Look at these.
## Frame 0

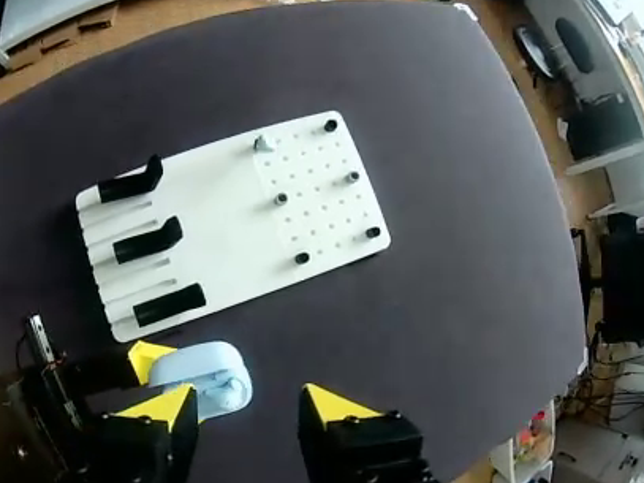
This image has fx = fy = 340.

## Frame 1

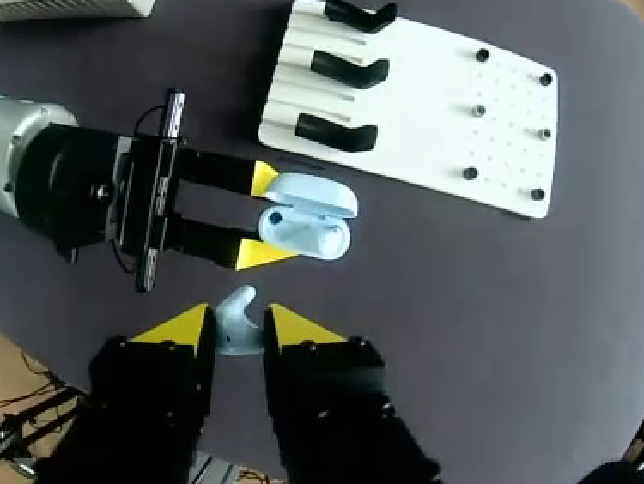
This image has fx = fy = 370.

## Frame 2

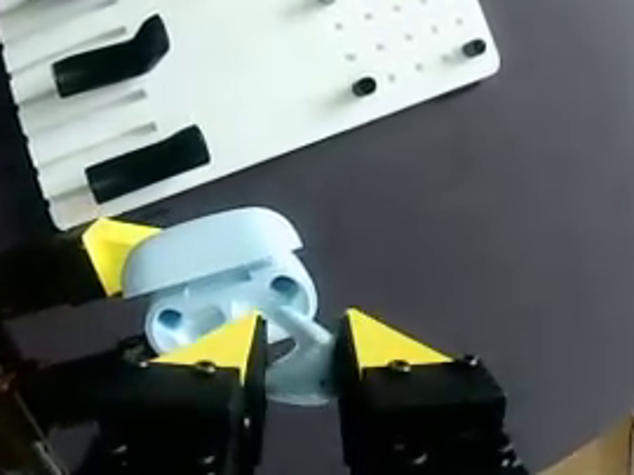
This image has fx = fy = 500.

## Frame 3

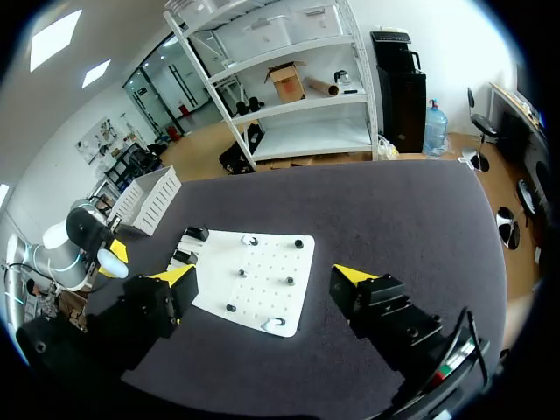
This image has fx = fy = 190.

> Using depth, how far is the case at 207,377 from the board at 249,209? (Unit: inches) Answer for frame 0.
It's about 7.7in.
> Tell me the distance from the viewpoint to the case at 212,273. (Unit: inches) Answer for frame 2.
The case at 212,273 sits about 5.1in away.
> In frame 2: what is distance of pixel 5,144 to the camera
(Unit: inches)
10.1in from the camera.
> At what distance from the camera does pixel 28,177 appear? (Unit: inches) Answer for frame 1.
Roughly 5.3in.
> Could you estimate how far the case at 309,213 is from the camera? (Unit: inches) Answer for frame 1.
7.6in or so.
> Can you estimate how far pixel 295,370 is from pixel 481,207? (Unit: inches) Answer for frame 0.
That's roughly 12.1in.
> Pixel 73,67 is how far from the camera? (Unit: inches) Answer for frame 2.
About 9.0in.
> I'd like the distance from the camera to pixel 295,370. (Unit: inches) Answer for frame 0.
That's 12.5in.
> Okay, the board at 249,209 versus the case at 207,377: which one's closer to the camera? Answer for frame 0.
The case is closer to the camera.
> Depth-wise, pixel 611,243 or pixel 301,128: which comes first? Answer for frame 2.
Closer: pixel 301,128
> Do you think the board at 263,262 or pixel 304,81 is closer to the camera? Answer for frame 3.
Looks like the board at 263,262.
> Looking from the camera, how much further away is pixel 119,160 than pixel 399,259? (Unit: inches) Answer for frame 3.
That's about 101.3in.
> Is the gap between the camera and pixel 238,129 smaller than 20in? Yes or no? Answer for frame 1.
Yes
